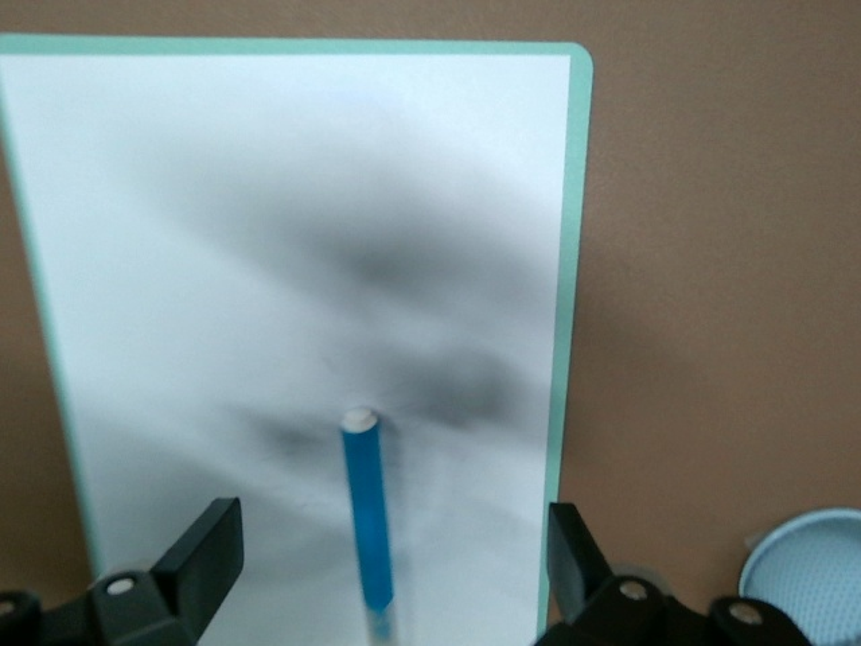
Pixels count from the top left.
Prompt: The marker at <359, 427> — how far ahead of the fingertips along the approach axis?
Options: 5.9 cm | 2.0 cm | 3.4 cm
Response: 5.9 cm

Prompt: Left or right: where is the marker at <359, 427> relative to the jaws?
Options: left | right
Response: left

